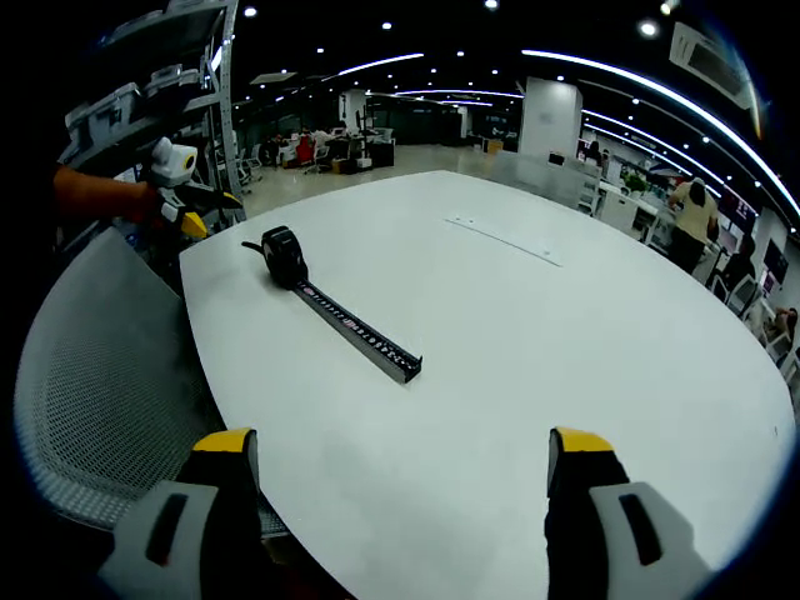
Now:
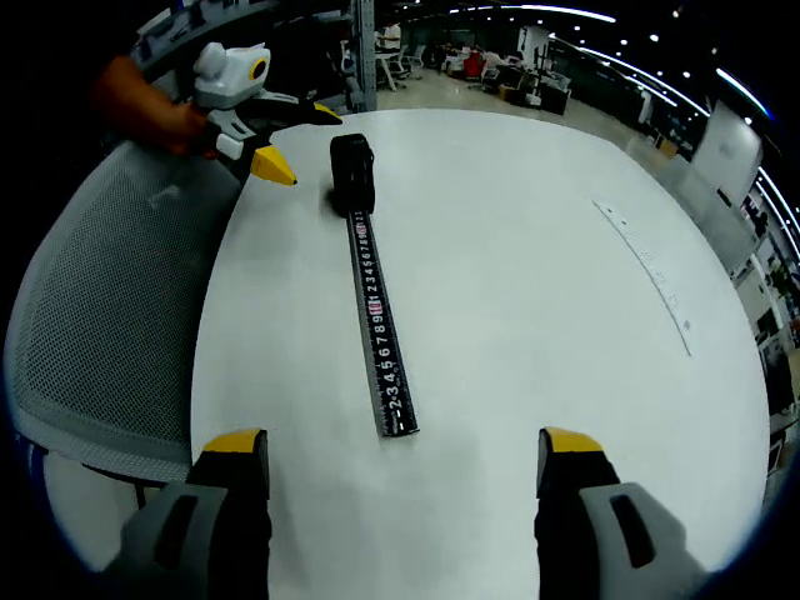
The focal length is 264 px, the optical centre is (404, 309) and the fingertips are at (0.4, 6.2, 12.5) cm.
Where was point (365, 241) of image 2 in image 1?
[316, 296]
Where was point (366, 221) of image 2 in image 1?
[309, 285]
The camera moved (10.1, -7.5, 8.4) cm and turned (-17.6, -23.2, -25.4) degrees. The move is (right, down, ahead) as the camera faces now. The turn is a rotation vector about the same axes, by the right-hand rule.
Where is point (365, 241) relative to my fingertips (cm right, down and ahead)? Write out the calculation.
Match in image 1: (316, 296)
Lens distortion: small
Without the rotation = (316, 296) rotated by (17.6, 23.2, 25.4) degrees = (454, 200)
Parallax in x = 454 - 365 = 89 px
Pixels from centre = 454 - 404 = 50 px
Depth = (focal length · move right - pixels from centre · move ahead) / parallax = (264 · 10.1 - 50 · 8.4) / 89 = (2666.4 - 420) / 89 = 2246.4 / 89 = 25.2 cm
Right of the camera = (x - centre x) · depth / focal length = (365 - 404) · 25.2 / 264 = -3.7 cm
Down from the camera = (y - centre y) · depth / focal length = (241 - 309) · 25.2 / 264 = -6.5 cm
From the fingertips = (right, down, depth) - fingertips = (-3.7, -6.5, 25.2) - (0.4, 6.2, 12.5) = (-4.1, -12.7, 12.7) cm
Between the fingers? no
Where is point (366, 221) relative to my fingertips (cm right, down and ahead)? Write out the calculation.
Match in image 1: (309, 285)
Lens distortion: small
Without the rotation = (309, 285) rotated by (17.6, 23.2, 25.4) degrees = (452, 186)
Parallax in x = 452 - 366 = 86 px
Pixels from centre = 452 - 404 = 48 px
Depth = (focal length · move right - pixels from centre · move ahead) / parallax = (264 · 10.1 - 48 · 8.4) / 86 = (2666.4 - 403.2) / 86 = 2263.2 / 86 = 26.3 cm
Right of the camera ≈ -3.9 cm
Down from the camera ≈ -9.1 cm
From the fingertips = (right, down, depth) - fingertips = (-3.9, -9.1, 26.3) - (0.4, 6.2, 12.5) = (-4.3, -15.3, 13.8) cm
Between the fingers? no
